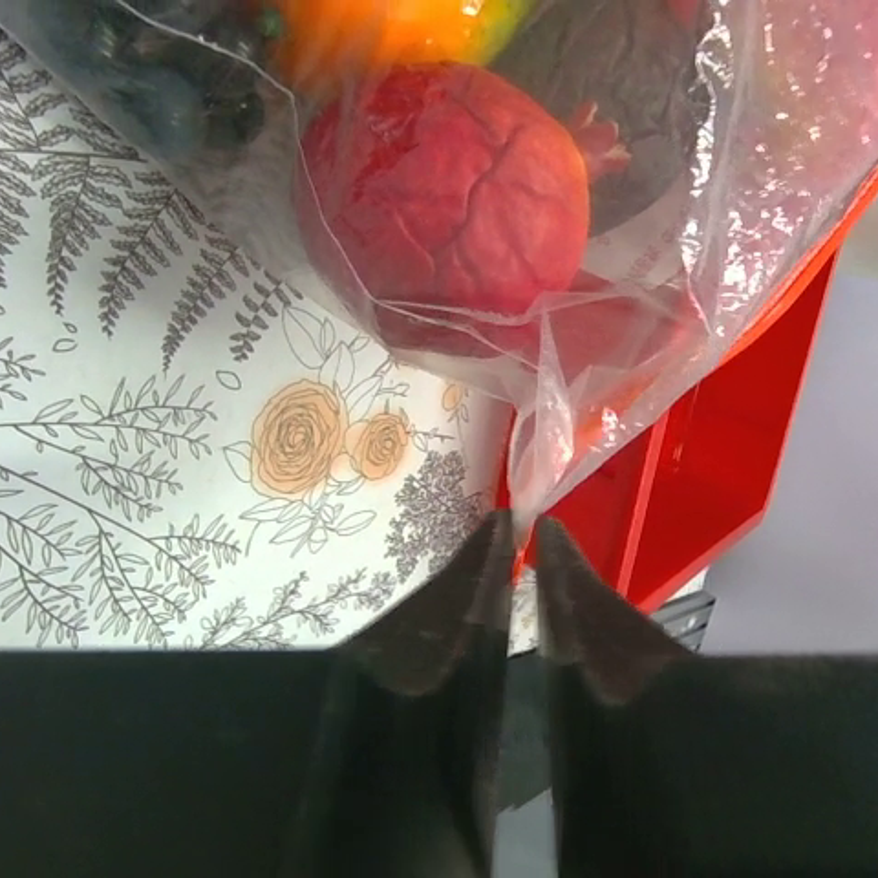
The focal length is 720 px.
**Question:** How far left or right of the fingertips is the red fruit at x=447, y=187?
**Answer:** left by 1.5 cm

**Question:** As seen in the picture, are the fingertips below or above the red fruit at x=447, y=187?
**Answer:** below

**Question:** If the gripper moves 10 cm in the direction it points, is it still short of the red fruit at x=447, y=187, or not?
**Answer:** no

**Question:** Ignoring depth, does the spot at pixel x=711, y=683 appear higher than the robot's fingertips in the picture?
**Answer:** no

